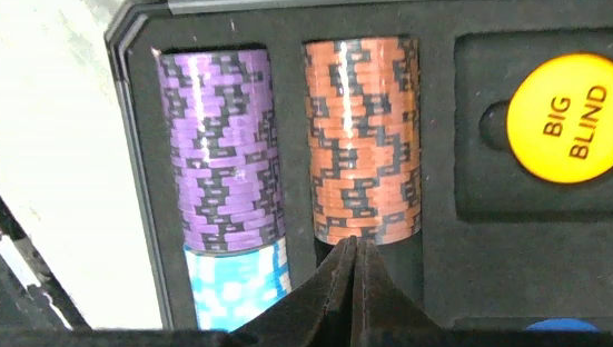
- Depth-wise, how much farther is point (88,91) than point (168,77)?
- ~8.0 centimeters
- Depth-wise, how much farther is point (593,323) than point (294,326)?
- ~10.1 centimeters
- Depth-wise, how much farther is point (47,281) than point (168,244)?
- ~8.5 centimeters
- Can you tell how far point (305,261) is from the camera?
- ~18.6 centimeters
